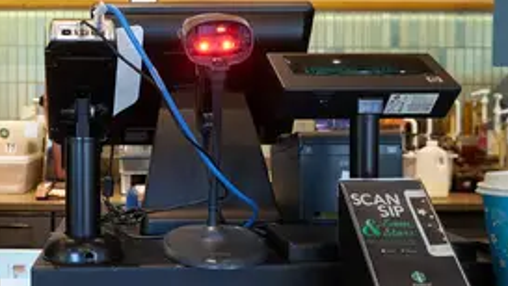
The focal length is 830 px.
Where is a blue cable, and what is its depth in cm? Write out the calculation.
Location: (179, 116)
Edges: (106, 4), (254, 221)
Apparent span = √((254 − 106)² + (221 − 4)²) = 263 px
Real span ≈ 29.0 cm
Depth = focal length × real span ÷ apparent span = 830 × 29.0 ÷ 263 = 91.5 cm
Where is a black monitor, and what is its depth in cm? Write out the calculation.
Location: (239, 78)
Edges: (114, 117), (311, 26)
Apparent span = √((311 − 114)² + (117 − 26)²) = 217 px
Real span ≈ 29.9 cm
Depth = focal length × real span ÷ apparent span = 830 × 29.9 ÷ 217 = 114.4 cm
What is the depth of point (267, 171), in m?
1.224
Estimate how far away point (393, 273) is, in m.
0.837
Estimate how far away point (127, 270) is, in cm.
92.1
